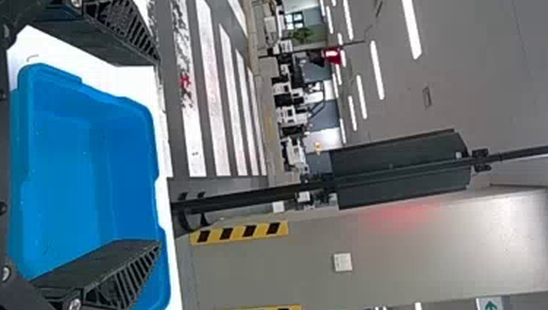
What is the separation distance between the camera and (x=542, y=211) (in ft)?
7.24

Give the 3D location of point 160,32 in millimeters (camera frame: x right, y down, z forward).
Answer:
(-937, -1006, 2589)

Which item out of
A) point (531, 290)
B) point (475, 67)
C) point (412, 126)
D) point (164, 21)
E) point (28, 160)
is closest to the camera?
point (28, 160)

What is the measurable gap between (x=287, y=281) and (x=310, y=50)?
5802 millimetres

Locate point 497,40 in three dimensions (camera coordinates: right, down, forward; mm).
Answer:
(1899, -976, 2649)

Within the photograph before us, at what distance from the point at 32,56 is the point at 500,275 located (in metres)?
2.81

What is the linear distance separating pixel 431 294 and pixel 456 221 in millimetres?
557

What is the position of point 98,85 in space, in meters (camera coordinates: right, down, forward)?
(-0.294, -0.117, 0.529)

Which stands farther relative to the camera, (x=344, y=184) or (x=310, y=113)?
(x=310, y=113)

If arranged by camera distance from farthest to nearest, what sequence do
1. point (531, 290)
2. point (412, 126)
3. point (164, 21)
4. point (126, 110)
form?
point (412, 126), point (164, 21), point (531, 290), point (126, 110)

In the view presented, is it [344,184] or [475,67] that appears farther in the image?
[475,67]

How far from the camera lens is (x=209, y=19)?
413.1cm

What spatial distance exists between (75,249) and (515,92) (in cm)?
310.8

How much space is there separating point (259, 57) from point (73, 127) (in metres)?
7.11

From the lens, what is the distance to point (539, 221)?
2207 mm

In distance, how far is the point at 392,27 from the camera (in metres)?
5.21

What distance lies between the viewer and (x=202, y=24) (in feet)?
12.48

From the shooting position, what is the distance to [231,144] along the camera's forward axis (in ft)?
14.25

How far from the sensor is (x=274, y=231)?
2476 millimetres

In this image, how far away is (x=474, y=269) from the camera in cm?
224.9

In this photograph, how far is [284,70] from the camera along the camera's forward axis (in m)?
7.42

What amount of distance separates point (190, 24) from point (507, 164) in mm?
3321

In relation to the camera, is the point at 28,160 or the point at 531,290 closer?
the point at 28,160
